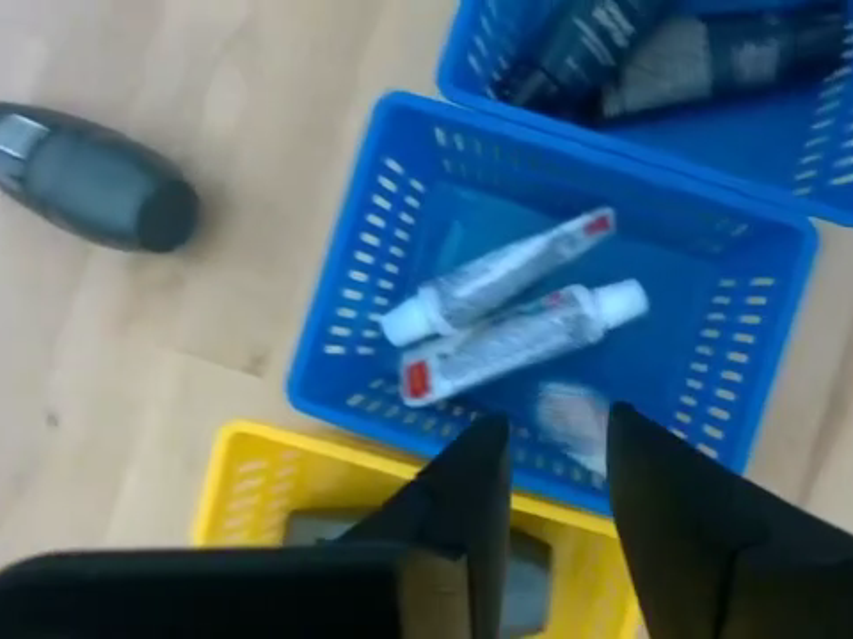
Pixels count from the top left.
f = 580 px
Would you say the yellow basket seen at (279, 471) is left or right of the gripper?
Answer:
Left.
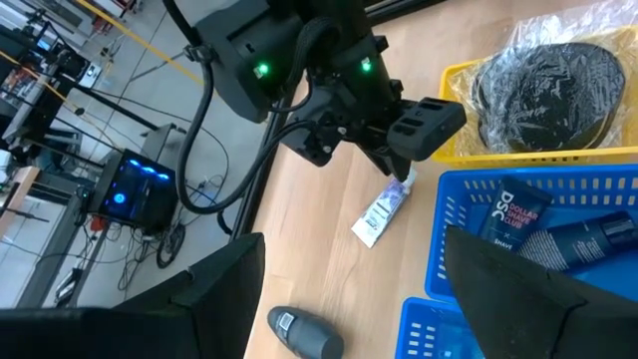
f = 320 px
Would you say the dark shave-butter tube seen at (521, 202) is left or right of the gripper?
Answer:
Right.
